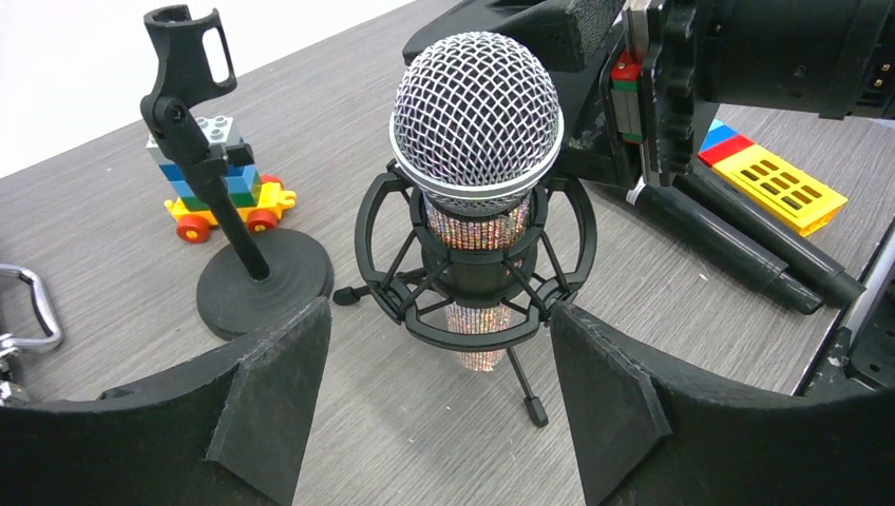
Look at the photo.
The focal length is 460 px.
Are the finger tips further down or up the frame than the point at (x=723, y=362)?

up

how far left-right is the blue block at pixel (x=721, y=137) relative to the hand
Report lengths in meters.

right: 0.285

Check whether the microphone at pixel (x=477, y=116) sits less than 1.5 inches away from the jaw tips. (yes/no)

no

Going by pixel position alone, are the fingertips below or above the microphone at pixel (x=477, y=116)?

below

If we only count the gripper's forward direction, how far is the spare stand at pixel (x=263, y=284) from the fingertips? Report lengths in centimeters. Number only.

14.2

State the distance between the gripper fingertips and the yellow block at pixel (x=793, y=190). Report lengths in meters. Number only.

0.423

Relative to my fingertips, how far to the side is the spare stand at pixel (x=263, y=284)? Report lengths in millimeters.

left: 149

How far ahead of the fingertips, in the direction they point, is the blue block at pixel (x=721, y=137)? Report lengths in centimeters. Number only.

30.7

